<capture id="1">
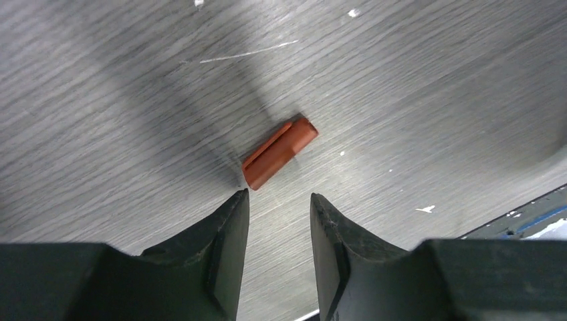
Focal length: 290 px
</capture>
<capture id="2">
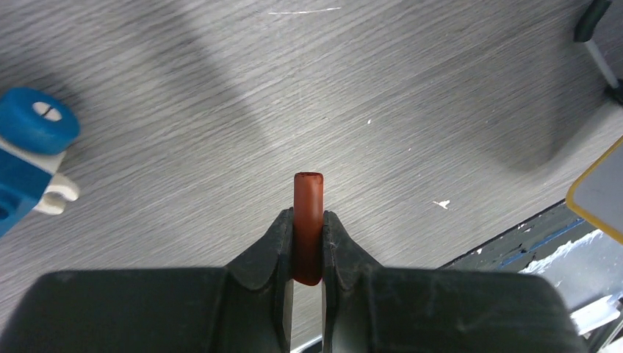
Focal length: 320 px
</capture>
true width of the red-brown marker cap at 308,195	1 cm
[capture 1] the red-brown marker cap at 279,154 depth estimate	14 cm
